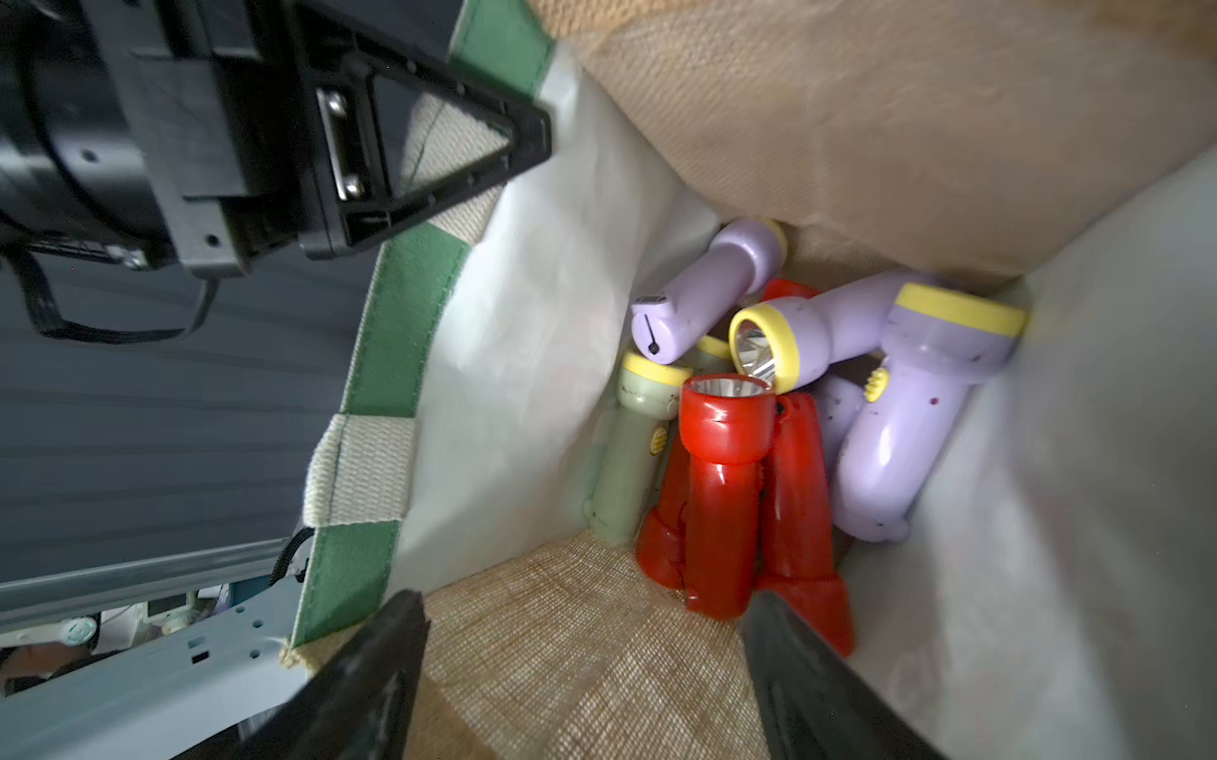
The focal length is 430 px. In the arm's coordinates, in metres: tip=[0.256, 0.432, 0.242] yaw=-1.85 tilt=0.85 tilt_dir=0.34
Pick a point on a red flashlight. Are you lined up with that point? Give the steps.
Red flashlight: at (724, 402)
Where the gripper would land if lowered vertically: (755, 530)
Gap right in the picture ≈ -0.003 m
Gap up in the picture ≈ 0.058 m
Picture right, in the arm's axes = (cos(yaw), sin(yaw)) = (cos(-1.85), sin(-1.85)) = (-0.276, -0.961)
Picture up, in the arm's axes = (-sin(yaw), cos(yaw)) = (0.961, -0.276)
Move = gap right * picture right + gap up * picture up = -0.003 * (-0.276, -0.961) + 0.058 * (0.961, -0.276) = (0.057, -0.013) m
New position = tip + move = (0.256, 0.432) + (0.057, -0.013) = (0.313, 0.419) m
Distance to move = sqrt(0.057^2 + (-0.013)^2) = 0.058 m
Lined up (within 0.02 m)? 0.058 >= 0.02, so no
